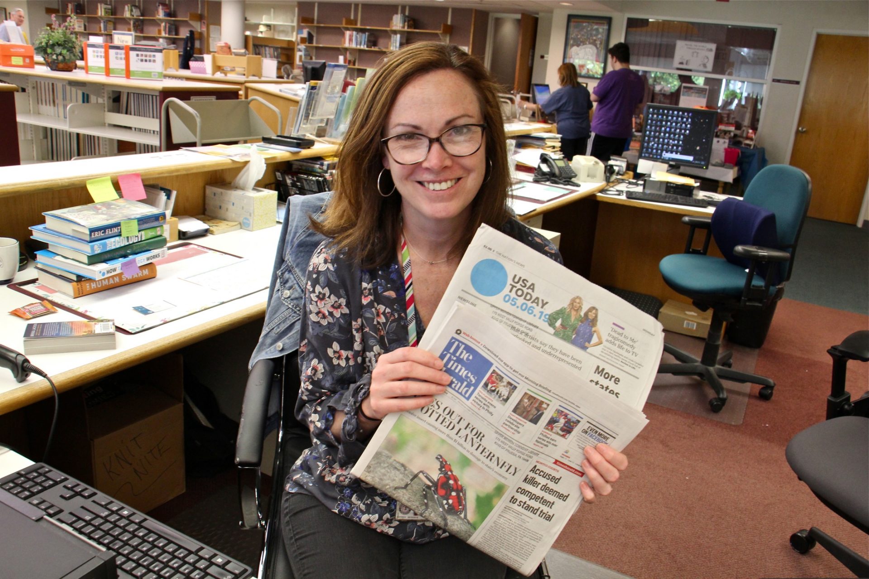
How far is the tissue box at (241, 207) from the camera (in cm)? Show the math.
Edge pixels: (204, 204), (276, 211)
Actual size parallel to the image plane ≈ 25.6 cm
Size in the image = √((276 − 204)² + (211 − 204)²) = 72 px
Focal length ≈ 640 px
Distance = focal length × actual size / size in the image = 640 × 25.6 / 72 = 227.6 cm
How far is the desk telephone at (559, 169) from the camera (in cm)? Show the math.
Edge pixels: (533, 178), (579, 184)
Actual size parallel to the image plane ≈ 26.5 cm
Size in the image = √((579 − 533)² + (184 − 178)²) = 46 px
Distance = focal length × actual size / size in the image = 640 × 26.5 / 46 = 368.7 cm
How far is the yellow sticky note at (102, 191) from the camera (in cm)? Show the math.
Edge pixels: (89, 193), (114, 187)
Actual size parallel to the image plane ≈ 7.3 cm
Size in the image = √((114 − 89)² + (193 − 187)²) = 26 px
Distance = focal length × actual size / size in the image = 640 × 7.3 / 26 = 179.7 cm
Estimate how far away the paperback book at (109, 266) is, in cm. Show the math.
Edge pixels: (35, 260), (163, 258)
Actual size parallel to the image plane ≈ 31.5 cm
Size in the image = √((163 − 35)² + (260 − 258)²) = 128 px
Distance = focal length × actual size / size in the image = 640 × 31.5 / 128 = 157.5 cm
